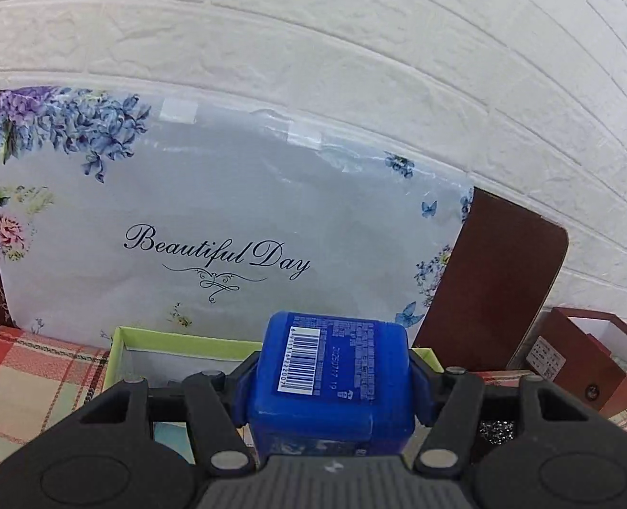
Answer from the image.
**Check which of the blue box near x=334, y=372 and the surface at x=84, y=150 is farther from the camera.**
the surface at x=84, y=150

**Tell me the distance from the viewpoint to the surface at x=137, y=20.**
227 millimetres

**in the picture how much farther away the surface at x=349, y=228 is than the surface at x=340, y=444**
223 millimetres

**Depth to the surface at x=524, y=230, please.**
378 millimetres

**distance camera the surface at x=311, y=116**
299 millimetres

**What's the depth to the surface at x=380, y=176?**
312 millimetres

